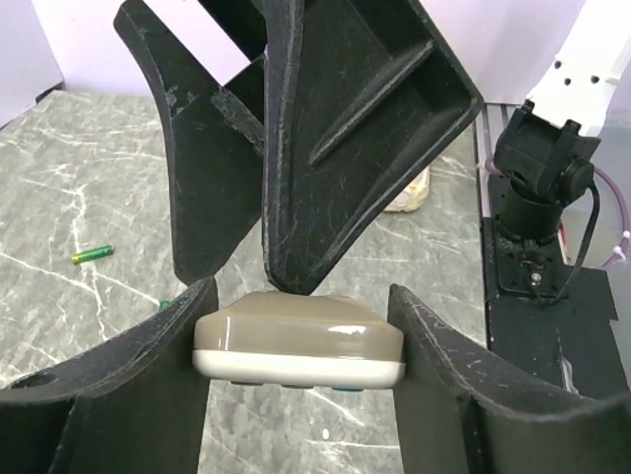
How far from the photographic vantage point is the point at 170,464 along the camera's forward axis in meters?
0.101

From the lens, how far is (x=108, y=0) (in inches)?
30.21

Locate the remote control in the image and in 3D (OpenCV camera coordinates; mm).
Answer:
(299, 351), at (-3, 25, 105)

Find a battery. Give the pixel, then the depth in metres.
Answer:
(92, 253), 0.552 metres

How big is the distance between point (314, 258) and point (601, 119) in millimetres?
409

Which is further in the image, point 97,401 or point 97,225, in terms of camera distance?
point 97,225

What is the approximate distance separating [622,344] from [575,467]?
48.2cm

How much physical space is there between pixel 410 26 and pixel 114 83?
0.856 metres

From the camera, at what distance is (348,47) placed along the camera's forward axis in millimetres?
138

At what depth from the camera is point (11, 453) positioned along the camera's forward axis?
53 mm

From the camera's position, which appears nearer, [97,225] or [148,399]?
[148,399]

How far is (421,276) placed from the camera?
0.518 metres

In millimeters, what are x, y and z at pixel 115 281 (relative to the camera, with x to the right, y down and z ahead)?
(-214, 48, 528)

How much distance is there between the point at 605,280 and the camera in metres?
0.500

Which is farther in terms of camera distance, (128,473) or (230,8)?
(230,8)

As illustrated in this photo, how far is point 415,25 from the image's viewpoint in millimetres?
134

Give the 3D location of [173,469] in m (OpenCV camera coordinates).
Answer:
(-0.029, 0.048, 0.102)

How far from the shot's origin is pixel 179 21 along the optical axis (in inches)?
30.22

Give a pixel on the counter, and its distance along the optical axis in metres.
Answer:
[4, 184], 0.660 metres

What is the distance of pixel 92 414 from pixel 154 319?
0.149 feet
